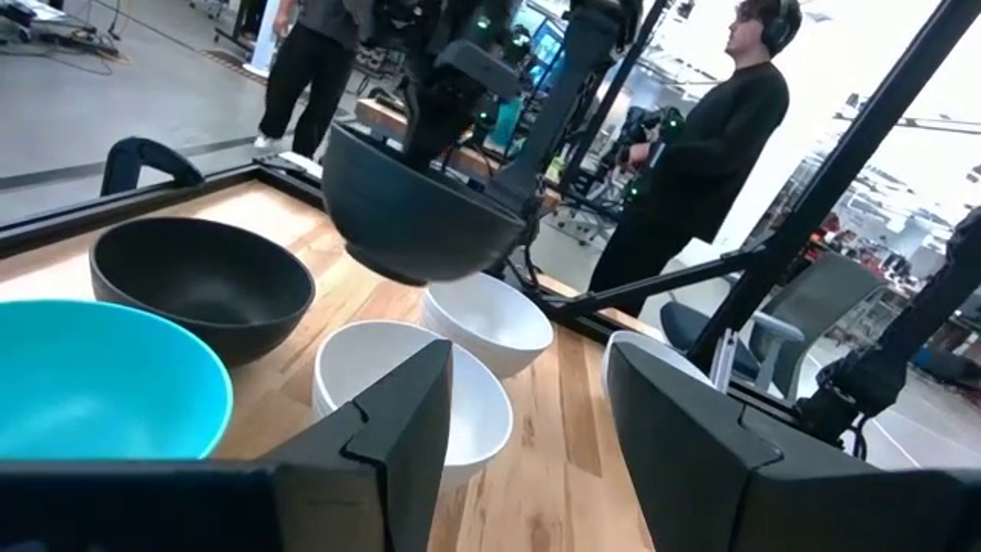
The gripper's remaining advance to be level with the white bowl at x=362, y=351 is twenty-seven centimetres.
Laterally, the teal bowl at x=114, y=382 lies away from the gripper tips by twenty-four centimetres left.
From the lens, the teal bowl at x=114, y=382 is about thirty centimetres away.
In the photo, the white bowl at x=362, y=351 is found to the left of the gripper.
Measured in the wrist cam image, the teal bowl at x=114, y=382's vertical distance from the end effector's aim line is eleven centimetres down.
